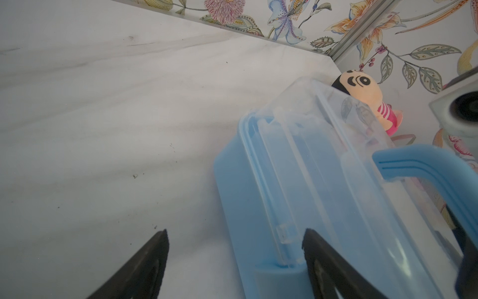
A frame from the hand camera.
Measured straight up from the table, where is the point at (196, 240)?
The point at (196, 240) is 0.0 cm above the table.
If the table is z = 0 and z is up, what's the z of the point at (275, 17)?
Relative to the table, the height of the point at (275, 17) is 3.3 cm.
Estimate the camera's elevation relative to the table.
The camera is 19.1 cm above the table.
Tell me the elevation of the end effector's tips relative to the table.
To bring its tips level with the table, the hand must descend 9.3 cm.
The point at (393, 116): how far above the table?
The point at (393, 116) is 6.4 cm above the table.
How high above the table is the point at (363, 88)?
Relative to the table, the height of the point at (363, 88) is 7.7 cm.
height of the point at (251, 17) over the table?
Relative to the table, the height of the point at (251, 17) is 1.6 cm.
